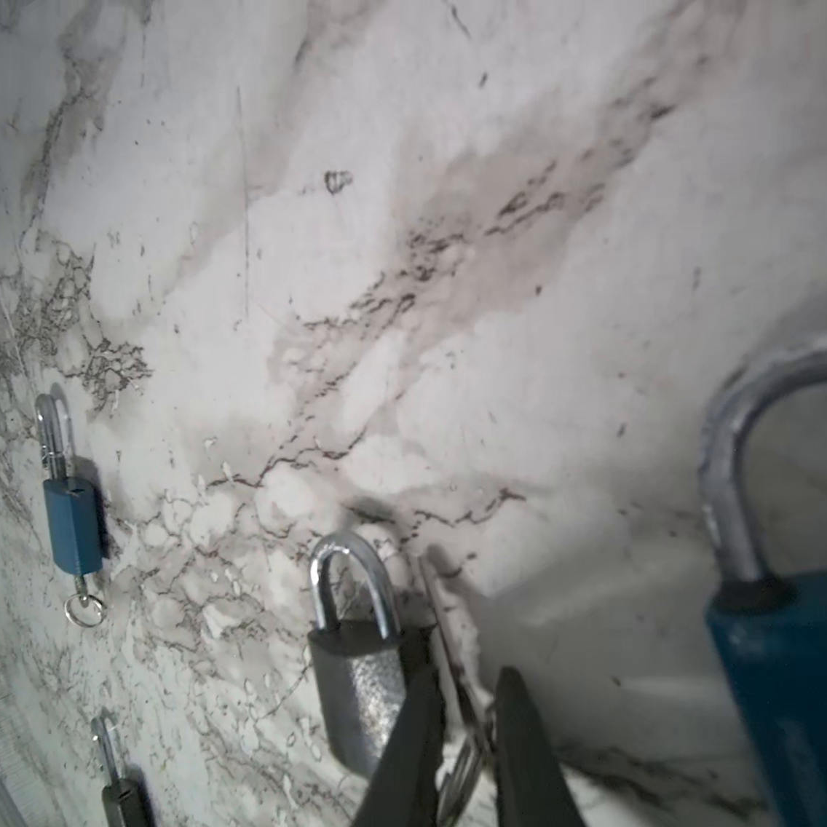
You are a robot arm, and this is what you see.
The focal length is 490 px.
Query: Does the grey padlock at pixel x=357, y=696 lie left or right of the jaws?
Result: I'd say left.
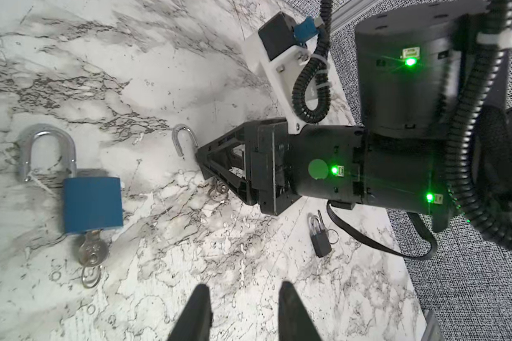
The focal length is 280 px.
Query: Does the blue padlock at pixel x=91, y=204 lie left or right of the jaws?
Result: I'd say left.
